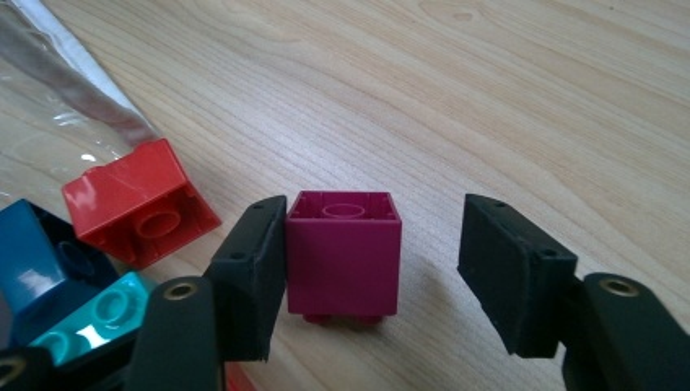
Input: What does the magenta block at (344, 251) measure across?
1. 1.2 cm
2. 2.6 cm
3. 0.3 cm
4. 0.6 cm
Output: 2.
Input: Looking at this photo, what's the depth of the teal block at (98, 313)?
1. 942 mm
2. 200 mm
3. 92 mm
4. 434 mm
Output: 3.
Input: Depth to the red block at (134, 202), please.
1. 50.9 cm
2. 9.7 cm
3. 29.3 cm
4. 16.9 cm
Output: 2.
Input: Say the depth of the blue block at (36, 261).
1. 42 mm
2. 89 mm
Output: 2.
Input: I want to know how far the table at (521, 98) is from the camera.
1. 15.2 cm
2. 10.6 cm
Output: 1.
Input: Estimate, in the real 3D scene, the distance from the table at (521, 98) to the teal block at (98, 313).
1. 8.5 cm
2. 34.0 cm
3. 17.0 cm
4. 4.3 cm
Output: 3.
